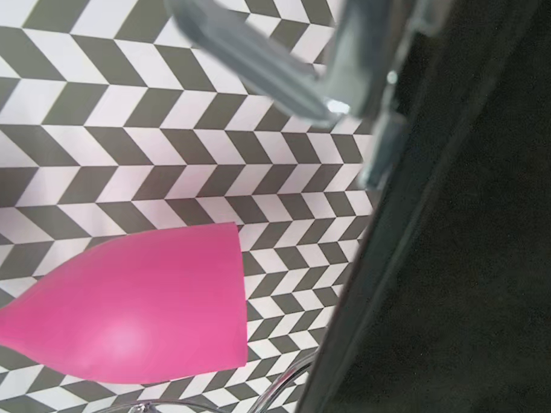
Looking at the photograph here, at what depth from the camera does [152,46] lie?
279mm

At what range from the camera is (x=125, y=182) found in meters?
0.318

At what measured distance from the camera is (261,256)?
39.6 cm

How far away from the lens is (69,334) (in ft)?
0.724

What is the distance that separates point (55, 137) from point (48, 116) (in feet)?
0.042

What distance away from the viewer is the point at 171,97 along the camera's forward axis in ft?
0.979

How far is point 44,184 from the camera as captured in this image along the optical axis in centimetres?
30.1

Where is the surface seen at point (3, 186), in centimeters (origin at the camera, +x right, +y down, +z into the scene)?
(-16.3, -1.3, 29.4)

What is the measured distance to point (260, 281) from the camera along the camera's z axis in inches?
16.27

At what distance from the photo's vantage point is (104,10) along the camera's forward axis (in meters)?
0.262

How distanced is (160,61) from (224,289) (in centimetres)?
15.0

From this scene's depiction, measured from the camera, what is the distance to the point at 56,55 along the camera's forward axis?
0.267 meters

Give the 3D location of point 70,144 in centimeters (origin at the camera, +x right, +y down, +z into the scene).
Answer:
(-12.6, -3.8, 29.4)

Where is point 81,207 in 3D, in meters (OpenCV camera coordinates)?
(-0.129, 0.000, 0.317)
